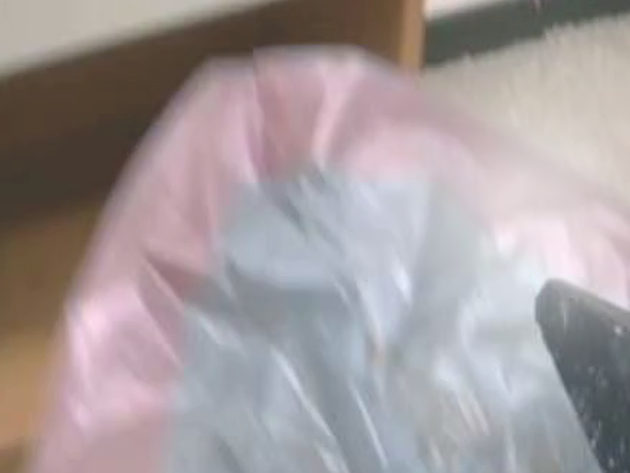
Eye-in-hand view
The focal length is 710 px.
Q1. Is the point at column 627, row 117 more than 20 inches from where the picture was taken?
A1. yep

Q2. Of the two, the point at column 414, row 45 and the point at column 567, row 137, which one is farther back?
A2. the point at column 567, row 137

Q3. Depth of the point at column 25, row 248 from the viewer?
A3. 22.4 inches

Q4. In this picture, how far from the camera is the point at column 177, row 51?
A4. 27.0 inches

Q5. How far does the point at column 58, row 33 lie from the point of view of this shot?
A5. 13.3 inches

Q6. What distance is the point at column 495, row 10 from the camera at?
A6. 36.0 inches

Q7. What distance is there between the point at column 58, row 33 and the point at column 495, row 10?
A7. 26.8 inches

